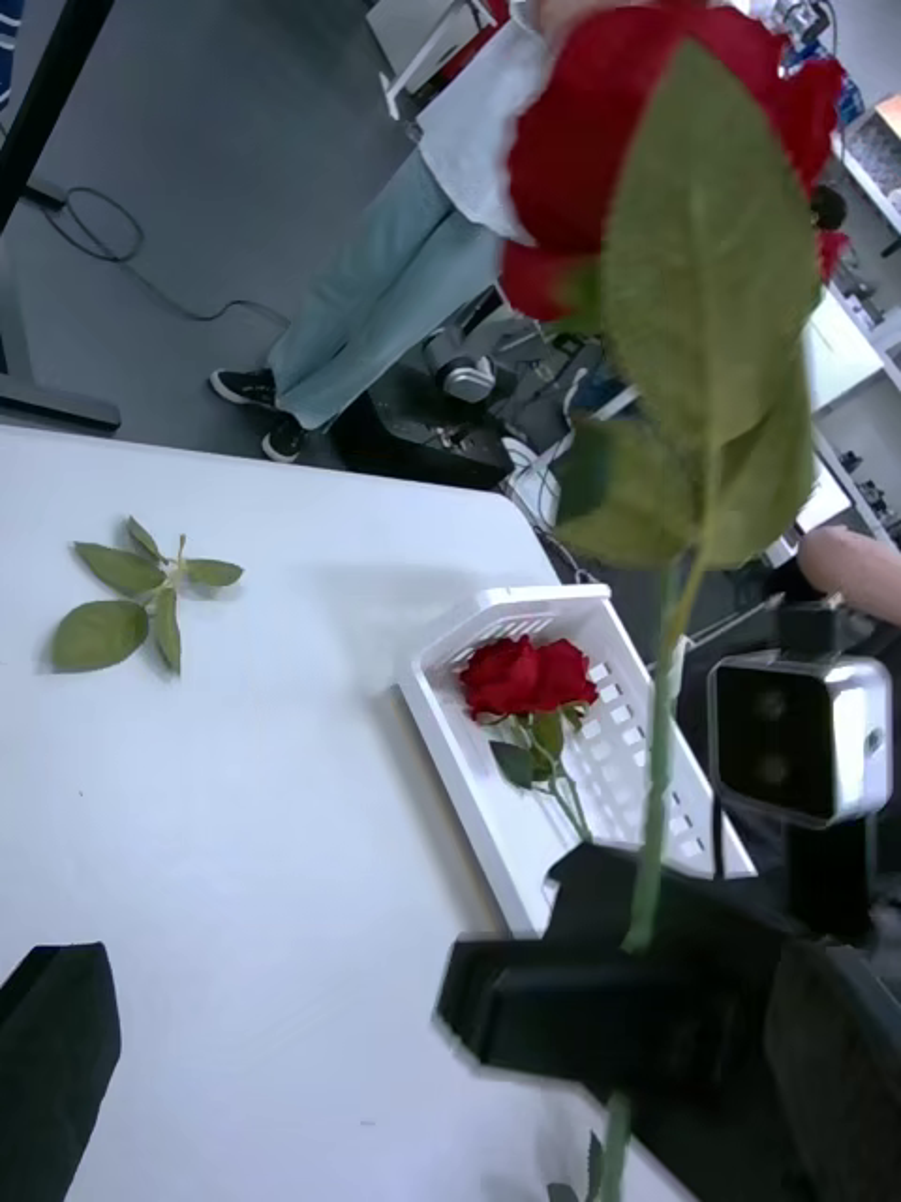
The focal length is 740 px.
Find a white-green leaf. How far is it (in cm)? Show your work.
Pixel: (89, 635)
Endpoints: (55, 636), (145, 636)
Apparent size = 145 - 55 = 90 px
Actual size ~ 5.5 cm
Depth = focal length * actual size / apparent size = 740 * 5.5 / 90 = 45.2 cm
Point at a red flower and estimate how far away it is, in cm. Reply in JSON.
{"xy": [502, 678], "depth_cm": 66.4}
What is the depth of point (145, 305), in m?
1.845
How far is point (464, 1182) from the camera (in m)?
0.448
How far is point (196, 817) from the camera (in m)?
0.446
